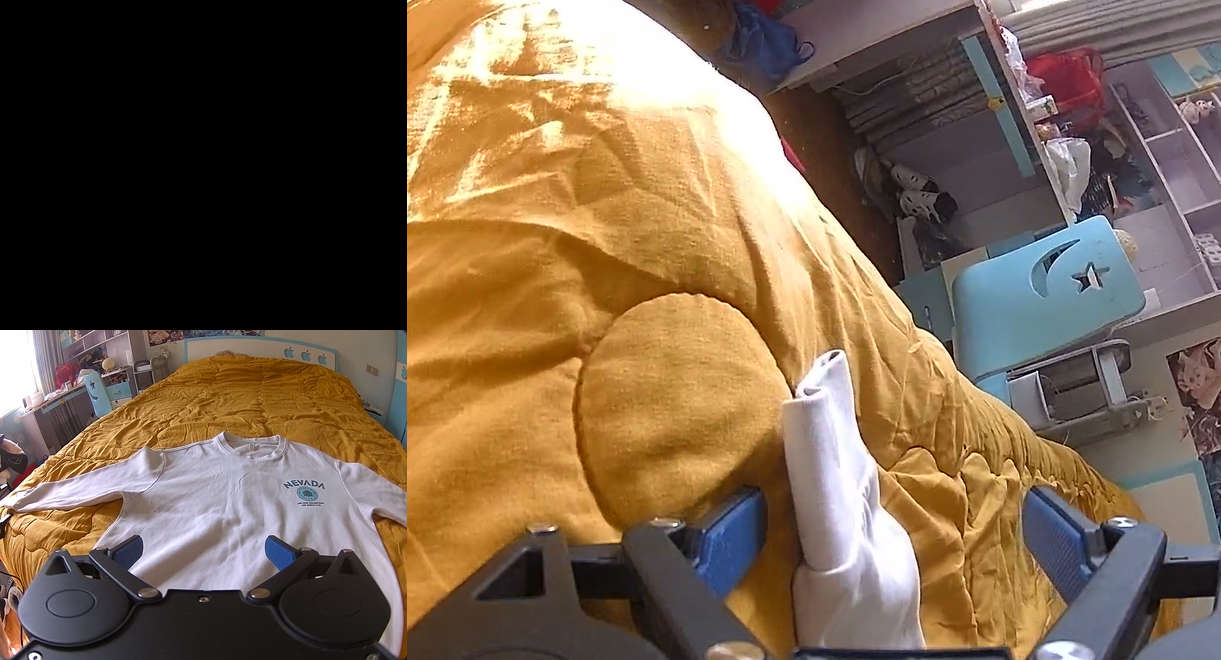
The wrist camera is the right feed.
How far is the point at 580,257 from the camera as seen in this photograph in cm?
13.7

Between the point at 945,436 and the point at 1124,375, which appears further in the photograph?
the point at 1124,375

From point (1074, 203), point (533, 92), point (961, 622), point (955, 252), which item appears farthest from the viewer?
point (955, 252)

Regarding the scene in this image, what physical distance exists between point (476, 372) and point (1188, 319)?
82.82 inches

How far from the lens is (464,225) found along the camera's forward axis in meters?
0.127

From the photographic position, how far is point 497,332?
0.120m

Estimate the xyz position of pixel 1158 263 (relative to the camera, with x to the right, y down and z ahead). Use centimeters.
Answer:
(124.5, -26.1, 177.8)

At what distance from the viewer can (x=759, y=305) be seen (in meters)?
0.176

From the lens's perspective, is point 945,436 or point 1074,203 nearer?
point 945,436

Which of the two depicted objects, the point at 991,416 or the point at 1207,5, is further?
the point at 1207,5

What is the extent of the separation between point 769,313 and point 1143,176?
2407 mm

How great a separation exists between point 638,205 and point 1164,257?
211.6 cm

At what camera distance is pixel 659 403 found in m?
0.136

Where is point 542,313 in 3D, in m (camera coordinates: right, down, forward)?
(-0.067, -0.005, 0.127)

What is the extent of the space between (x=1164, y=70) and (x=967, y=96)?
887 millimetres

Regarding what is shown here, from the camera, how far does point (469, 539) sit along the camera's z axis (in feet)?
0.313

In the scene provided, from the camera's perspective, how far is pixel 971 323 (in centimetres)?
120.8

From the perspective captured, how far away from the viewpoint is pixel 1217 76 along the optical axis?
5.653ft

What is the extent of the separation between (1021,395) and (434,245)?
1.695 meters

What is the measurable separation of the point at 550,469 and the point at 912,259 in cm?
230.8

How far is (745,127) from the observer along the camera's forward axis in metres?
0.216

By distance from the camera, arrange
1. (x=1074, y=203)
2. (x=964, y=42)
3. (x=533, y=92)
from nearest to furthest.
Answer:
(x=533, y=92) → (x=964, y=42) → (x=1074, y=203)

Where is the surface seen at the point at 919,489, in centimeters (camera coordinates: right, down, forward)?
(6.5, 10.0, 34.1)
